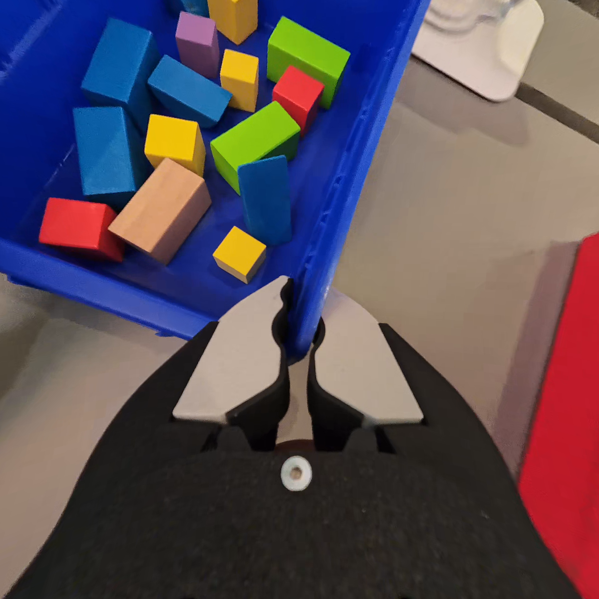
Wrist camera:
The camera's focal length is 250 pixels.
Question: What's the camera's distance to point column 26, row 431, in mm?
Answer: About 168 millimetres.

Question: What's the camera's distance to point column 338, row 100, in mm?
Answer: About 229 millimetres.

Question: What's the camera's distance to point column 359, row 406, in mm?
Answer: About 66 millimetres.

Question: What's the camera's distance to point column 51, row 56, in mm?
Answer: About 153 millimetres.

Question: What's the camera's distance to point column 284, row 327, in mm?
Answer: About 107 millimetres.

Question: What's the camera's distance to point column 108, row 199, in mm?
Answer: About 162 millimetres.

